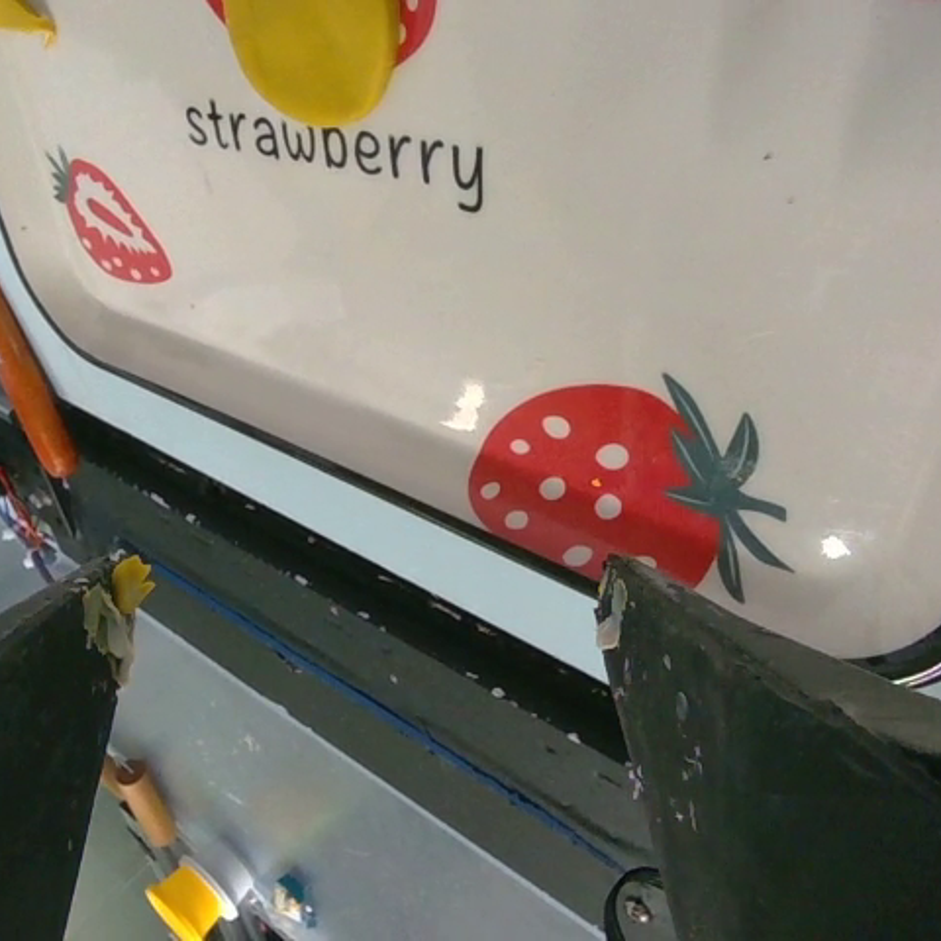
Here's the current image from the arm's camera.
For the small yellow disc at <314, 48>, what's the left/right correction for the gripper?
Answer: 0.012 m left
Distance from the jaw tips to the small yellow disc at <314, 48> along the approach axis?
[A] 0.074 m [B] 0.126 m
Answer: B
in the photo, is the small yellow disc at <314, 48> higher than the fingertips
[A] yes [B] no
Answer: A
